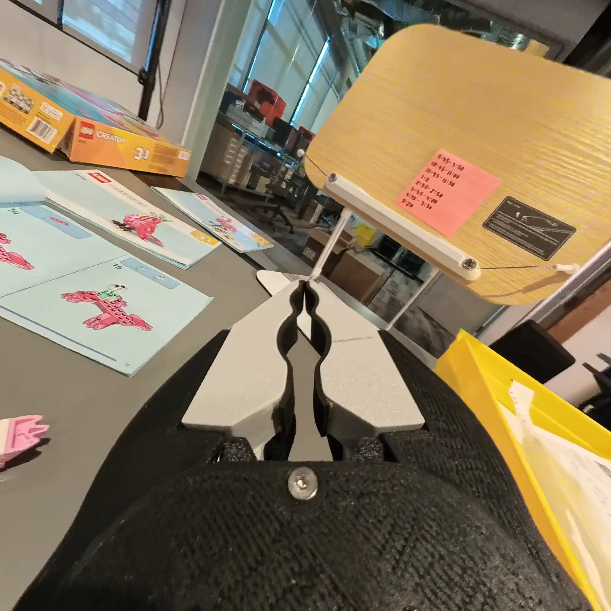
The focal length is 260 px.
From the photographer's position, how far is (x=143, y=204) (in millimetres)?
369

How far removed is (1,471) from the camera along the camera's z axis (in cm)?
10.8

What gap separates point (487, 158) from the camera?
0.283 metres

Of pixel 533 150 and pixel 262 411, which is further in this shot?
pixel 533 150

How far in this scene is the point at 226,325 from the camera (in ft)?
0.837

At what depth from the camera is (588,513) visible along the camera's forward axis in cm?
14.3

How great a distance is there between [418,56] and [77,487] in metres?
0.504

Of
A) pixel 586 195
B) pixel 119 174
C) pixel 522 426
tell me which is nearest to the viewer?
pixel 522 426

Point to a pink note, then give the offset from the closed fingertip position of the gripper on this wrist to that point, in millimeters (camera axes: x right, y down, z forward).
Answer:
[450, 192], offset (166, -116, 139)

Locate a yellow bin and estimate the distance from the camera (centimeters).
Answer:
(489, 397), 18.0 centimeters

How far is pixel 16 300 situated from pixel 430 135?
1.366 feet

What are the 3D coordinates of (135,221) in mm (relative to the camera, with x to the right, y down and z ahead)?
(-214, -106, 323)

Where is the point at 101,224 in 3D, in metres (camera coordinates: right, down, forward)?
(-0.221, -0.088, 0.279)

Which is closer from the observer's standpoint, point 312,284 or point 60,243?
point 312,284

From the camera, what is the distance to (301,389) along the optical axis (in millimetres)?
239

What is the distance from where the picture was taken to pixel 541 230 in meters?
0.260

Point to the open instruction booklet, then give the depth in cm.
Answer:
[108,297], 20.7 cm

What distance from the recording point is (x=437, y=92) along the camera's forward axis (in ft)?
1.007

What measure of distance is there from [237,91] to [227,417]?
421.7cm

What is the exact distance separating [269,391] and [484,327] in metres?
4.300

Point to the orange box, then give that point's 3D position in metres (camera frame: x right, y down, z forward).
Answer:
[129,145], at (-0.291, -0.264, 0.423)

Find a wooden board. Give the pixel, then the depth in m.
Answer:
(463,132), 0.294 m
